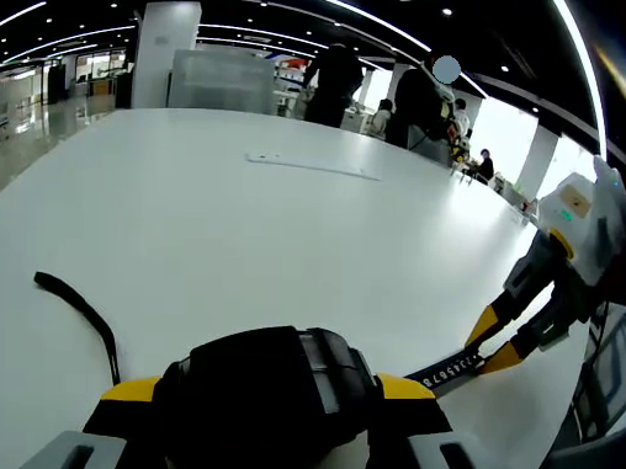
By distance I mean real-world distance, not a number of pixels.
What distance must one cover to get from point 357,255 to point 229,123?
0.62 m

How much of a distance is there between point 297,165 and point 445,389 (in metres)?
0.44

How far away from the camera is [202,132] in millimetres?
569

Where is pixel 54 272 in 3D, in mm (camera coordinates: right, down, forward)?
(-224, 26, 143)

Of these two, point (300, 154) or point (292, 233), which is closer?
point (292, 233)

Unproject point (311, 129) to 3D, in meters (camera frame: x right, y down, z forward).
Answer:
(0.002, -0.375, 0.883)

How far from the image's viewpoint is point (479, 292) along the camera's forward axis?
32.1 cm

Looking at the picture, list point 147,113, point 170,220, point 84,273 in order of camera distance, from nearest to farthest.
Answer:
point 84,273
point 170,220
point 147,113

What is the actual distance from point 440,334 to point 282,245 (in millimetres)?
188

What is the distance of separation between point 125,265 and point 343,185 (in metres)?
0.39

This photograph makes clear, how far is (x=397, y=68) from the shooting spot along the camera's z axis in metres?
5.11

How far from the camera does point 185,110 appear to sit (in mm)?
810

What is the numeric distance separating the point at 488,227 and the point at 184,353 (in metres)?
0.77

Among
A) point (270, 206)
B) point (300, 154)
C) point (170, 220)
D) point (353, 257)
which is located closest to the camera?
point (170, 220)

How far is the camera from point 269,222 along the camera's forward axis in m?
0.30

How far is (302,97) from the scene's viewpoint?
7.334ft

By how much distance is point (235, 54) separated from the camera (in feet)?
2.79

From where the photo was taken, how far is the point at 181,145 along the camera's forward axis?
460 millimetres

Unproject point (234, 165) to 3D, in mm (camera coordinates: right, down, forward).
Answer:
(-130, -121, 423)

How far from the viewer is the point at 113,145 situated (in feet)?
1.32

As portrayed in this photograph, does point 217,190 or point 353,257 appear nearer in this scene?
point 353,257

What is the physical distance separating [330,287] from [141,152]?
16.66 inches

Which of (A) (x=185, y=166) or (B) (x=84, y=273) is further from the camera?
(A) (x=185, y=166)
